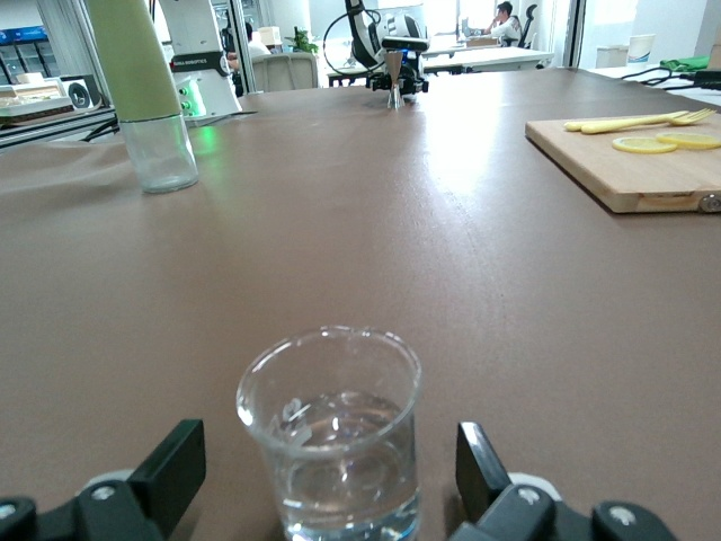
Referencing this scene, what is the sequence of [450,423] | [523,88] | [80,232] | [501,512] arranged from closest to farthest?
1. [501,512]
2. [450,423]
3. [80,232]
4. [523,88]

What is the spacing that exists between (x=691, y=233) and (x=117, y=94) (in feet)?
1.82

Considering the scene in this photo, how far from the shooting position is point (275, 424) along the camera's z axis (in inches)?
6.30

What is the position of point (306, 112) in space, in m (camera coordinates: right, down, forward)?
(-0.135, -0.382, 1.037)

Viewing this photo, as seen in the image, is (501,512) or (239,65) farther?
(239,65)

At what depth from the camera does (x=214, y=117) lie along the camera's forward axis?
1.04 metres

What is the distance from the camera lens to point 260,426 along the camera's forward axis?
148 mm

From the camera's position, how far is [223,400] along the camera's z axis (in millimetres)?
197

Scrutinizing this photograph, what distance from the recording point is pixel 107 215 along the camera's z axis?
45.8 cm

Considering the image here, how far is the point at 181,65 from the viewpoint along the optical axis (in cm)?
99.2

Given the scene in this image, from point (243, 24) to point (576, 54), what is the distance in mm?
1175

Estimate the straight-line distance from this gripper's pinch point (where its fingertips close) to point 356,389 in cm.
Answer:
2.4

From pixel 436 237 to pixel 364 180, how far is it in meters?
0.18

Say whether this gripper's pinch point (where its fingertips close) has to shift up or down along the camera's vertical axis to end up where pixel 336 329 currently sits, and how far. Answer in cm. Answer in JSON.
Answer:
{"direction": "up", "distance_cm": 2.9}

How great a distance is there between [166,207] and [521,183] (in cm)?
37.0

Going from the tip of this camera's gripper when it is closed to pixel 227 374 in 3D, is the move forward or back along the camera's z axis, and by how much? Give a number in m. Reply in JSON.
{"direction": "forward", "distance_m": 0.049}

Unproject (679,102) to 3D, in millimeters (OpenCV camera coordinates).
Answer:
(550, -296, 750)

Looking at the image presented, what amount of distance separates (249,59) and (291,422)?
1.76 meters

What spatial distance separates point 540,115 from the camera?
2.444ft

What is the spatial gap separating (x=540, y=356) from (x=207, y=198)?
0.40m

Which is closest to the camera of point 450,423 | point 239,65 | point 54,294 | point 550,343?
point 450,423

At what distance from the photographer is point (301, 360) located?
188mm

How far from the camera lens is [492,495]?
4.48 inches

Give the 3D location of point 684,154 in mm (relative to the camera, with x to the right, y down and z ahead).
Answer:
(306, -112, 411)

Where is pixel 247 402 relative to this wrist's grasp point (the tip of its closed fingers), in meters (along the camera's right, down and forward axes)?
(-0.030, -0.014, -0.010)

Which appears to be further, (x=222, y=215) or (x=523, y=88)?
(x=523, y=88)
